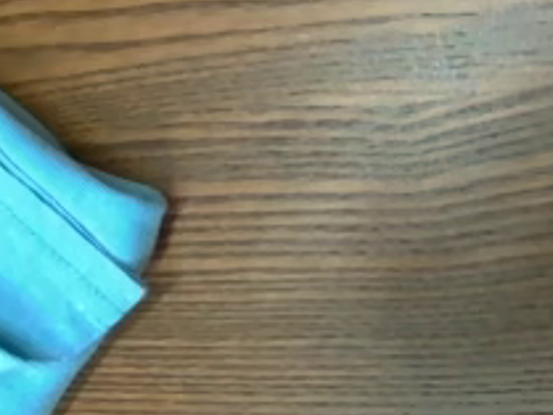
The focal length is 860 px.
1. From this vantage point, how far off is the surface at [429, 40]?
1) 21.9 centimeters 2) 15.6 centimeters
1) 21.9 centimeters
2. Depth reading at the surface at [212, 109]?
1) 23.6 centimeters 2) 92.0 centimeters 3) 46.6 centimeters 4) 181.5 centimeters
1) 23.6 centimeters
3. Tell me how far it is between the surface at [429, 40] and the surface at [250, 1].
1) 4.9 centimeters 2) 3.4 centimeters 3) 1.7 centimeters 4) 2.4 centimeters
1) 4.9 centimeters
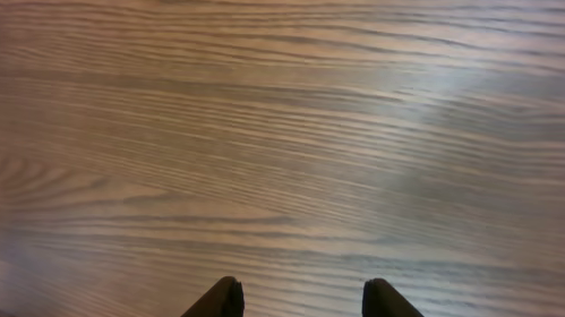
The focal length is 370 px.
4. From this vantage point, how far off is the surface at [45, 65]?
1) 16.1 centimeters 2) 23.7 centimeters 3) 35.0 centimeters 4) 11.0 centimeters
3) 35.0 centimeters
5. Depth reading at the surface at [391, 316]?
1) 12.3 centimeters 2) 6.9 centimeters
2) 6.9 centimeters
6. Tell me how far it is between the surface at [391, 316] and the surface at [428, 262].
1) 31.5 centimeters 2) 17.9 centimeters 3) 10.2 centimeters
2) 17.9 centimeters
